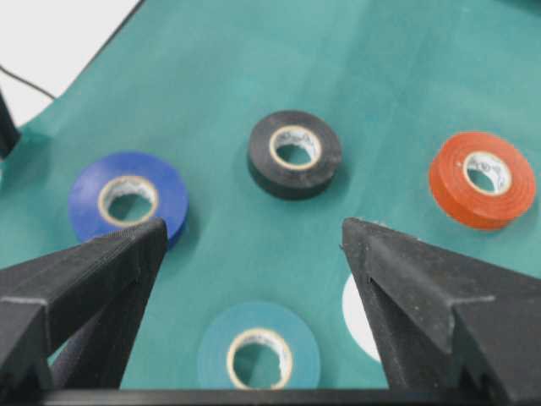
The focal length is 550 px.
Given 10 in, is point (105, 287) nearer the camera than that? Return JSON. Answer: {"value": true}
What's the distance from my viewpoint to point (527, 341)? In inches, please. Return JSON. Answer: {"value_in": 3.1}
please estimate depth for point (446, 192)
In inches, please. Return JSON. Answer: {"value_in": 15.0}
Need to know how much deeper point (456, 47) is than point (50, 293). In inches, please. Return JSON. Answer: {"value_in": 15.3}
